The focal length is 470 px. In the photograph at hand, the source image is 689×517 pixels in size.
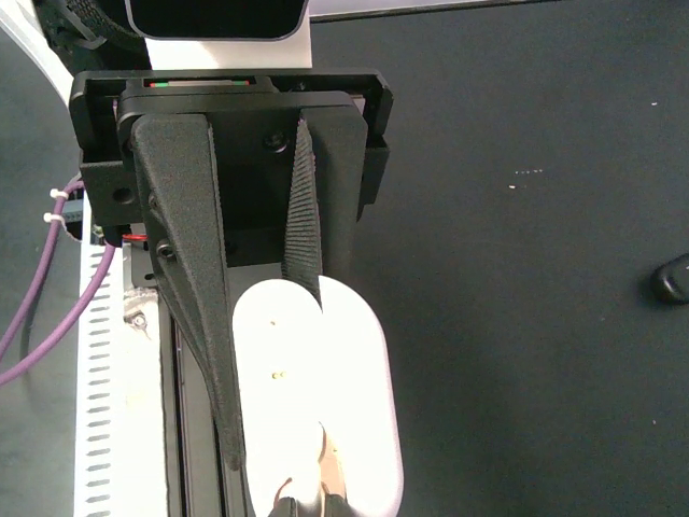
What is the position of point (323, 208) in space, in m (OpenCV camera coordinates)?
(-0.006, -0.014, 0.129)

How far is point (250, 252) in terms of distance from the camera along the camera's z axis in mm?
163

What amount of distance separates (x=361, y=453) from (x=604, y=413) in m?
0.38

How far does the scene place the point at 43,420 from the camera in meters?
0.35

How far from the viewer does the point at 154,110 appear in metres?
0.12

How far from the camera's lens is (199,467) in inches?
13.99

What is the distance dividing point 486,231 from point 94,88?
0.41 m

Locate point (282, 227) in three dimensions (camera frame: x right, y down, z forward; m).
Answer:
(-0.022, -0.011, 0.163)

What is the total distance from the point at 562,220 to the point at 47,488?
521 millimetres

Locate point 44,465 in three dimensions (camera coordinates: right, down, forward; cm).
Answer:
(-23.5, 16.3, 34.1)

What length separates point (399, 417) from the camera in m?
0.39

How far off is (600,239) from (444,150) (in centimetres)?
17.9

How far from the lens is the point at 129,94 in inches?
4.87

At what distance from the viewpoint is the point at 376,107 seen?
0.16 m

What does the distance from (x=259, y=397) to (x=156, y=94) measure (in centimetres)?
8.7

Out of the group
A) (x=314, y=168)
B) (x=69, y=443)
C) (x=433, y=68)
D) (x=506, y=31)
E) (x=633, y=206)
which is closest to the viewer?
(x=314, y=168)

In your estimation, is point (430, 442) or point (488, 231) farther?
point (488, 231)

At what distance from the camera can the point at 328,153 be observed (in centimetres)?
13.0

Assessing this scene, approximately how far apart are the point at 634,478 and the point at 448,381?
0.524 feet

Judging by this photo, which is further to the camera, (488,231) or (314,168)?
(488,231)

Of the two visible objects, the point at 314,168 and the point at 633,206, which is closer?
the point at 314,168

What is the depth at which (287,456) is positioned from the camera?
4.55 inches

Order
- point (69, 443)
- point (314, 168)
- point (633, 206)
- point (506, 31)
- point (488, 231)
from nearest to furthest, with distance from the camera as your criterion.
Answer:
point (314, 168)
point (69, 443)
point (488, 231)
point (633, 206)
point (506, 31)
